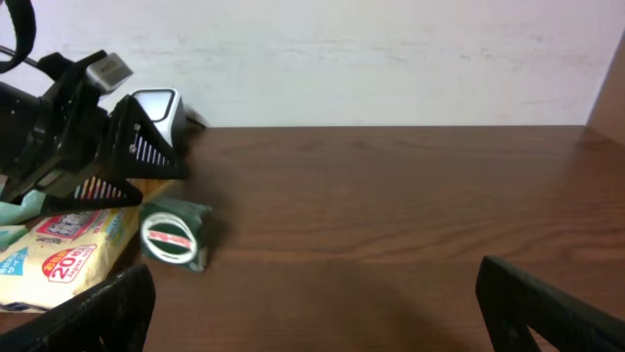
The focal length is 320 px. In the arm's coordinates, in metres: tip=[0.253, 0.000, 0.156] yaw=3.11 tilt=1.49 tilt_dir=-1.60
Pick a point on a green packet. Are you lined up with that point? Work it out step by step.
Green packet: pixel (170, 229)
Going straight down, the gripper lands: below the picture
Offset right in the picture ≈ -0.127 m
Offset up in the picture ≈ 0.156 m
Picture right, in the arm's axes = (cos(yaw), sin(yaw)) = (cos(3.11), sin(3.11)) = (-1.000, 0.032)
Picture up, in the arm's axes = (-sin(yaw), cos(yaw)) = (-0.032, -1.000)
Move = offset right · picture right + offset up · picture up = -0.127 · (-1.000, 0.032) + 0.156 · (-0.032, -1.000) = (0.122, -0.160) m
Goal = tip + move = (0.253, 0.000) + (0.122, -0.160) = (0.375, -0.160) m
Distance to move = √(0.122² + (-0.160)²) = 0.201 m
Lined up (within 0.02 m)? 0.201 ≥ 0.02, so no
